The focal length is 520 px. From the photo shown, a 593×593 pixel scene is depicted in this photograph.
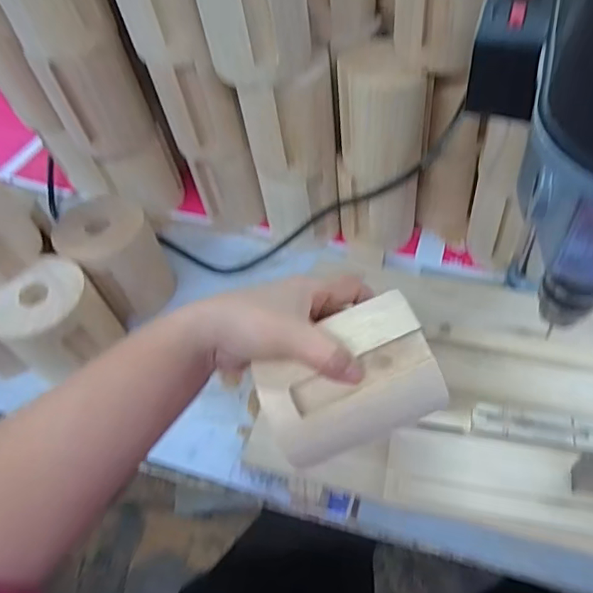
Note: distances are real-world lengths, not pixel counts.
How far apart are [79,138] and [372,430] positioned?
40.9 cm

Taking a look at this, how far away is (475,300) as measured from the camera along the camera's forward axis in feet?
1.49

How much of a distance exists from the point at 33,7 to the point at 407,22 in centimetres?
29.5

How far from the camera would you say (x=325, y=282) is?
0.33 m

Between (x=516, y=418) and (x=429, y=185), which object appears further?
(x=429, y=185)

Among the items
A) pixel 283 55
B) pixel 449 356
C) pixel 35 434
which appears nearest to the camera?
pixel 35 434

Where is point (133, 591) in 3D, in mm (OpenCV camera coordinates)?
(-305, 560, 1027)

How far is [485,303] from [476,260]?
8.3 centimetres

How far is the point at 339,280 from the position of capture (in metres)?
0.33

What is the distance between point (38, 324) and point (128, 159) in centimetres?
20.3

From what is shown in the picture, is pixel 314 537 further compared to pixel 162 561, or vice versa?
pixel 162 561

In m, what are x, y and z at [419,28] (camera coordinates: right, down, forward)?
(0.093, -0.201, 0.376)

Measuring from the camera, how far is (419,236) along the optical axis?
0.55m

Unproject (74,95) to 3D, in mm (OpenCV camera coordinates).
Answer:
(-195, -180, 484)

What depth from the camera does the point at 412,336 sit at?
290 mm

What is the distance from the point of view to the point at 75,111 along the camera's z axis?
49.7cm

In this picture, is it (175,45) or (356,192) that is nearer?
(175,45)

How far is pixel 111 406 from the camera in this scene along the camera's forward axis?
28.5 cm

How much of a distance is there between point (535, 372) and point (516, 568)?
15.5cm

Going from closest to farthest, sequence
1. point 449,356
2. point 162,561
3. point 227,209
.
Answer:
point 449,356, point 227,209, point 162,561

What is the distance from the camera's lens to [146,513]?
108.5 cm

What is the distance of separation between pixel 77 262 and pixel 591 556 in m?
0.47

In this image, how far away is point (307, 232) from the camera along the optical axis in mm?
534
